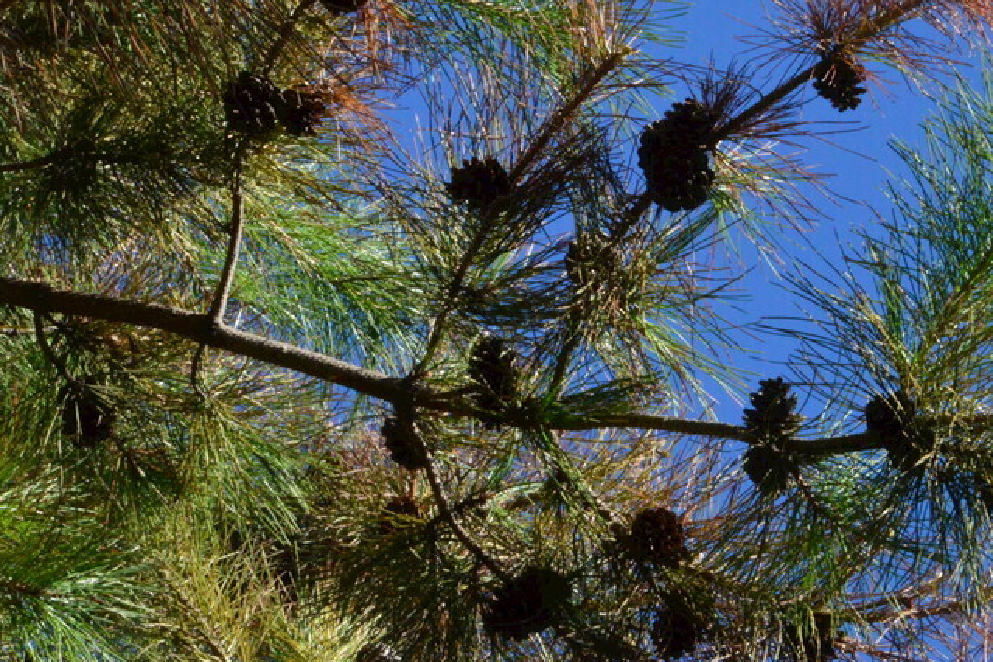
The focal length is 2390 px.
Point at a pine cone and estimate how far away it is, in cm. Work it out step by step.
Location: (679, 156)
Opposite edges: (670, 212), (687, 98)
Size in the image = √((687 − 670)² + (212 − 98)²) = 115 px
True size ≈ 5.9 cm
Depth = focal length × true size ÷ size in the image = 2390 × 5.9 ÷ 115 = 122.6 cm
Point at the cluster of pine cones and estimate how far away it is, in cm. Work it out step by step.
Location: (771, 435)
Opposite edges: (770, 493), (774, 379)
Size in the image = √((774 − 770)² + (493 − 379)²) = 114 px
True size ≈ 5.9 cm
Depth = focal length × true size ÷ size in the image = 2390 × 5.9 ÷ 114 = 123.7 cm
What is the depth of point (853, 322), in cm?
121.6
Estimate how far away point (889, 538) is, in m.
1.218
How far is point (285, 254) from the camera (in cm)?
148.3
